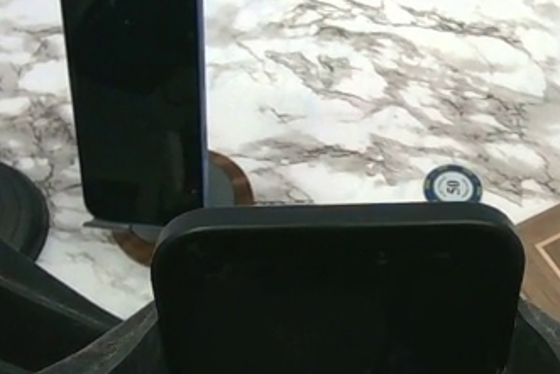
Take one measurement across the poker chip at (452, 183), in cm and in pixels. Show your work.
True size ≈ 3.8 cm
Endpoints: (425, 183), (481, 183)
Size in the image = 481 - 425 = 56 px
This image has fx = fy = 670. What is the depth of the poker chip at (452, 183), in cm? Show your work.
Distance from the camera = focal length × true size / size in the image = 670 × 3.8 / 56 = 45.5 cm
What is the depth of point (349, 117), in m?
0.487
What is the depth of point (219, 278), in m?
0.122
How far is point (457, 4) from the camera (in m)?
0.557
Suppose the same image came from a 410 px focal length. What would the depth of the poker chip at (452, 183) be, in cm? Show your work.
Distance from the camera = focal length × true size / size in the image = 410 × 3.8 / 56 = 27.8 cm
